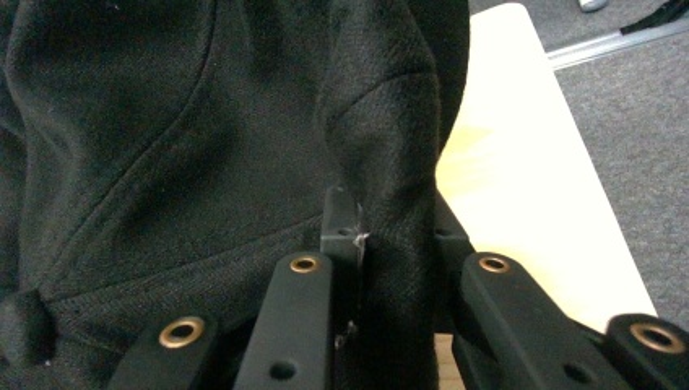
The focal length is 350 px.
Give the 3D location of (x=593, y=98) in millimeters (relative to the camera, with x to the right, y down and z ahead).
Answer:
(665, -256, 932)

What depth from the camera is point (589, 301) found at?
0.686 ft

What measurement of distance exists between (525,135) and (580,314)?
155 millimetres

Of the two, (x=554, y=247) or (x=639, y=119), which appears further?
(x=639, y=119)

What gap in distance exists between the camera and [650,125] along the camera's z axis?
2.687ft

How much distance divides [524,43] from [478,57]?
0.149 ft

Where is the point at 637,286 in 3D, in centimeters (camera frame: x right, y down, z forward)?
(16.8, 5.3, 20.0)

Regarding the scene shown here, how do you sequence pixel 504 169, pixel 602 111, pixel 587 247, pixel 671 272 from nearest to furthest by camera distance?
1. pixel 587 247
2. pixel 504 169
3. pixel 671 272
4. pixel 602 111

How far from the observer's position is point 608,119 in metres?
0.878

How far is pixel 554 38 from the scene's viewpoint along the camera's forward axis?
1122 millimetres

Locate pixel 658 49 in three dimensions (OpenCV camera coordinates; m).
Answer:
(0.827, -0.381, 0.922)

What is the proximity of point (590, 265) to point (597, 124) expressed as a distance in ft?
2.804

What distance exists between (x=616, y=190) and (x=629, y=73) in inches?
14.80

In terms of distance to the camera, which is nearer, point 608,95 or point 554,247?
point 554,247

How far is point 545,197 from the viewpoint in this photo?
0.847 ft

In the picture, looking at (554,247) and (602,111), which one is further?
(602,111)

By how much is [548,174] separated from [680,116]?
0.825 m

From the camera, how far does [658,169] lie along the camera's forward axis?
75.8cm

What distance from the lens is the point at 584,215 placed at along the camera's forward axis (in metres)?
0.236

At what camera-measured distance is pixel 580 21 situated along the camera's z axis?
1.107m

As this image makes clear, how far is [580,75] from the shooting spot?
0.993 metres

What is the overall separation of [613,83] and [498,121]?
86.1cm

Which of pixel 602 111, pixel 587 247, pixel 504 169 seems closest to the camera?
pixel 587 247
